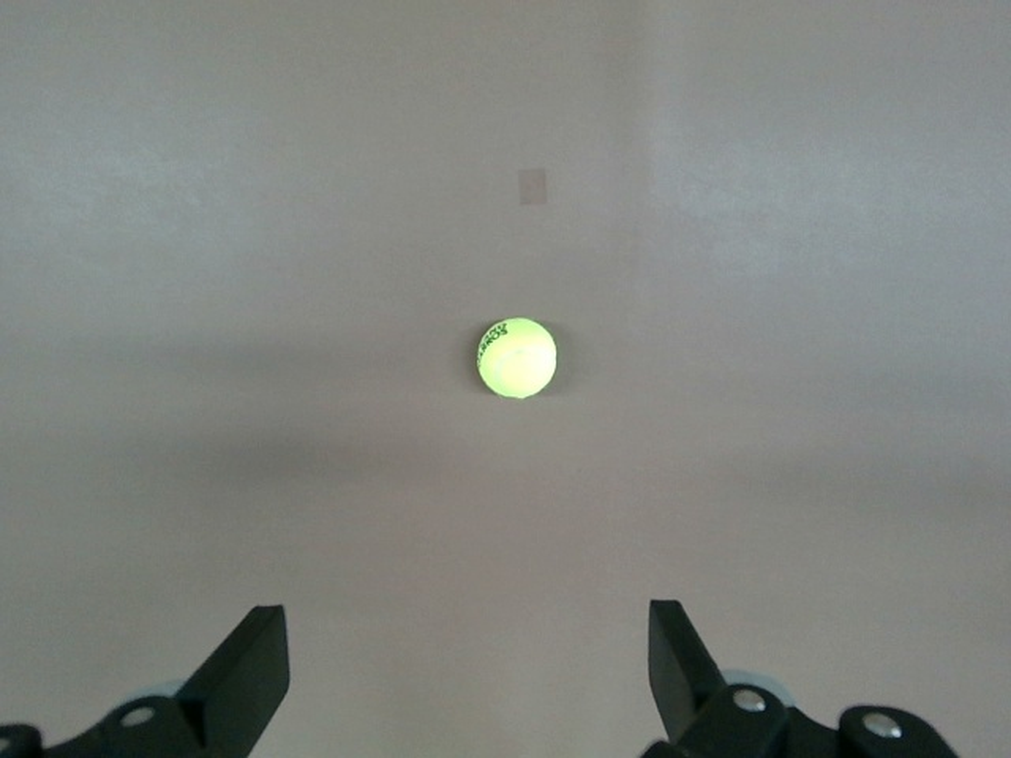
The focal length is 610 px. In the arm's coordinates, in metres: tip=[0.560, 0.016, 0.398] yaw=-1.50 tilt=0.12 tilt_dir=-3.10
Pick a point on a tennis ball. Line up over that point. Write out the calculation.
Tennis ball: at (517, 346)
Spot straight below the gripper: (498, 374)
Error right in the image ≈ 0.016 m
Error up in the image ≈ 0.024 m
Image right, in the arm's axes = (cos(yaw), sin(yaw)) = (cos(-1.50), sin(-1.50)) = (0.071, -0.997)
Image up, in the arm's axes = (-sin(yaw), cos(yaw)) = (0.997, 0.071)
Move = error right × image right + error up × image up = 0.016 × (0.071, -0.997) + 0.024 × (0.997, 0.071) = (0.025, -0.014) m
Target = tip + move = (0.560, 0.016) + (0.025, -0.014) = (0.585, 0.002) m
Distance to move = √(0.025² + (-0.014)²) = 0.029 m
Lined up before moving (within 0.02 m)? 0.029 ≥ 0.02, so no
